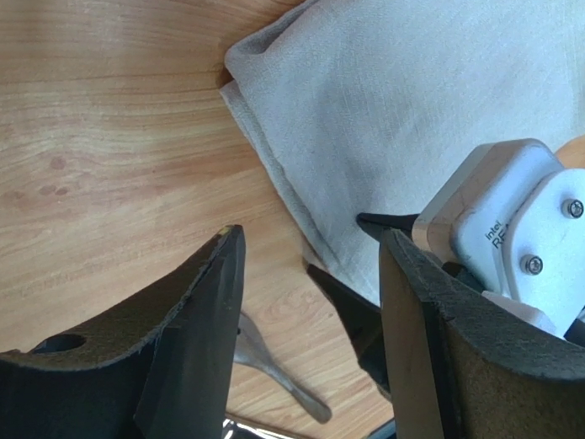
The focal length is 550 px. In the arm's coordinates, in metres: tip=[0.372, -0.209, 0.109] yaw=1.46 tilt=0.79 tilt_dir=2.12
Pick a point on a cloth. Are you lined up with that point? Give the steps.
Cloth: at (428, 61)
Where the gripper would land if lowered straight down: (160, 138)
Gap right in the picture ≈ 0.157 m
Gap up in the picture ≈ 0.010 m
Picture right, in the arm's axes = (cos(yaw), sin(yaw)) = (cos(1.46), sin(1.46)) = (0.111, 0.994)
Picture up, in the arm's axes = (-sin(yaw), cos(yaw)) = (-0.994, 0.111)
Move = gap right × picture right + gap up × picture up = 0.157 × (0.111, 0.994) + 0.010 × (-0.994, 0.111) = (0.007, 0.157) m
New position = tip + move = (0.372, -0.209) + (0.007, 0.157) = (0.379, -0.052) m
Length of the move = √(0.007² + 0.157²) = 0.157 m
Lined up (within 0.02 m)? 0.157 ≥ 0.02, so no
